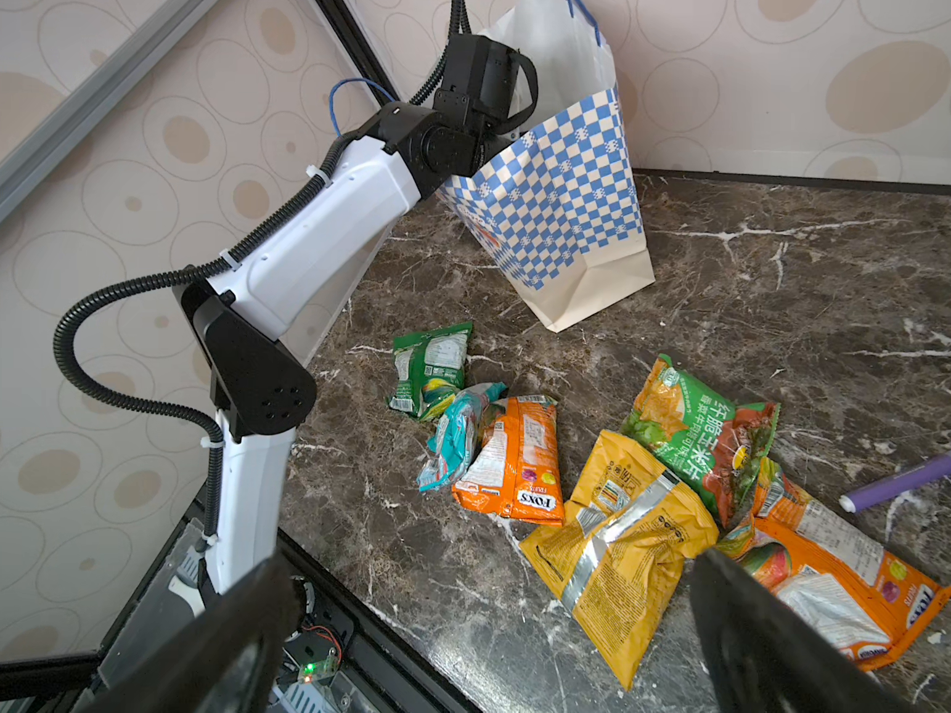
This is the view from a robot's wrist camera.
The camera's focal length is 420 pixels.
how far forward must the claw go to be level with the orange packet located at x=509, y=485 approximately 0.291 m
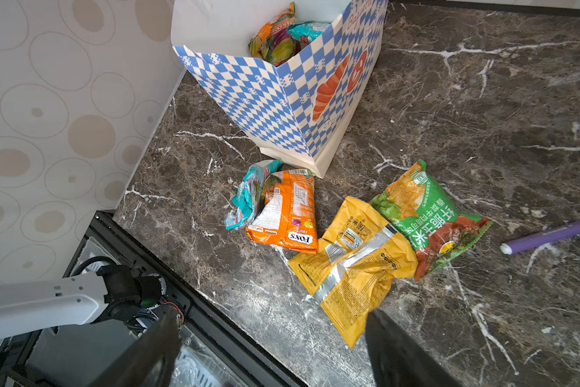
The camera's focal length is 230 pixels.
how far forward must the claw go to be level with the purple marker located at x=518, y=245 approximately 0.198 m
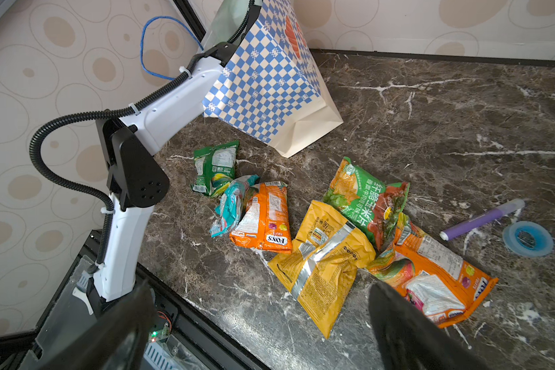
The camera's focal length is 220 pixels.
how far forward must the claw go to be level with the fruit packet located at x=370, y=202 approximately 0.287 m
